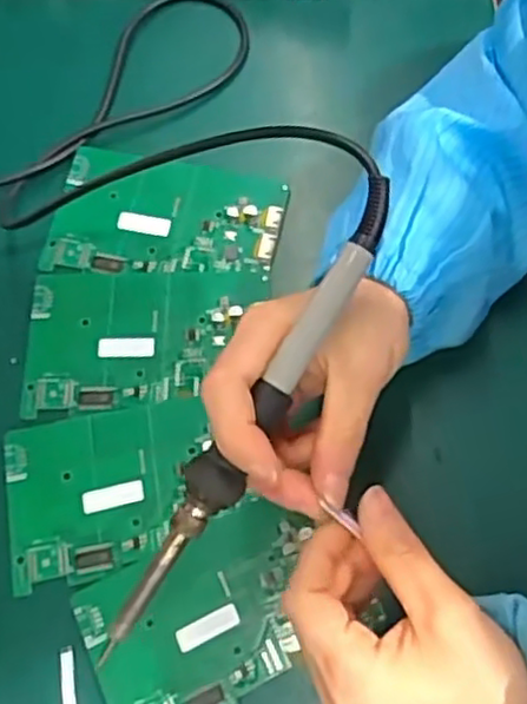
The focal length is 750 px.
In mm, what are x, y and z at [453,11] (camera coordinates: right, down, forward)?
(130, -234, 489)

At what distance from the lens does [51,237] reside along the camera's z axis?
0.45 m

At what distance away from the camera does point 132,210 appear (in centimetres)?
45.2

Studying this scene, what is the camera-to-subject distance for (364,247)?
295mm

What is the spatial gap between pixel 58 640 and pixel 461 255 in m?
0.27

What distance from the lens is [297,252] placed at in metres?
0.44

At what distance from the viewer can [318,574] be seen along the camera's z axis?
0.29 m

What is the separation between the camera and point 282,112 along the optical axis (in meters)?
0.49

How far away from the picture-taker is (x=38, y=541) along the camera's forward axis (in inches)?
15.85

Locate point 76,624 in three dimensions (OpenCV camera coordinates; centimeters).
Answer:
(-8.8, 12.9, 38.8)

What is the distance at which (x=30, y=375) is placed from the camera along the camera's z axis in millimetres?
430

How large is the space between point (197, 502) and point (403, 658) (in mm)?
91

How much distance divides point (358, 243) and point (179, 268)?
17.0 cm

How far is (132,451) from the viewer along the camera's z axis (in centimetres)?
41.1

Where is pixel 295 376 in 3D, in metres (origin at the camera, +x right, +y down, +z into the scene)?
(0.013, 0.009, 0.290)

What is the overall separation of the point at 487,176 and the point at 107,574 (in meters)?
0.27

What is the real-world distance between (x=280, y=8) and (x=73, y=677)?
414 millimetres
